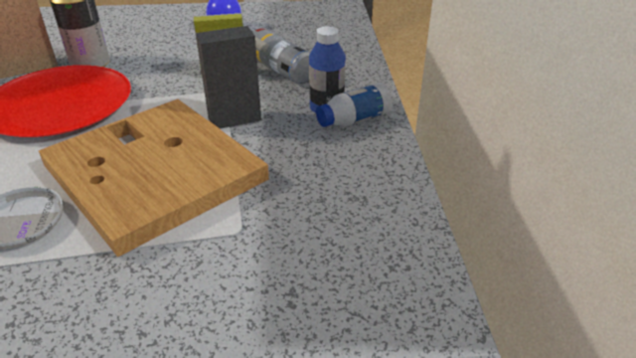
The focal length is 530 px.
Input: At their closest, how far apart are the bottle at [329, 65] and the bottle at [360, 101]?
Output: 0.5 centimetres.
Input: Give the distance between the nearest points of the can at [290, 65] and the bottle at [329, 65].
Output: 4.9 centimetres.
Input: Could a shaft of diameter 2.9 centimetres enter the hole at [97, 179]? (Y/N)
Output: N.
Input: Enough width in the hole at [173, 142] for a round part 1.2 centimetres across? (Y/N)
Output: Y.
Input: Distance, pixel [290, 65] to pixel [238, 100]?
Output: 13.5 centimetres.
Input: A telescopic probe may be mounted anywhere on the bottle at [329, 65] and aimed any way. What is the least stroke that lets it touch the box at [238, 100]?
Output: 7.8 centimetres.
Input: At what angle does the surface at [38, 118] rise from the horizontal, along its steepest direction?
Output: 0°.
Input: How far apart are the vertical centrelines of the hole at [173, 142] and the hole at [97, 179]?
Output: 10.7 centimetres.
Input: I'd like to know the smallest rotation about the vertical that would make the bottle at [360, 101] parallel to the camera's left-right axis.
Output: 31°.
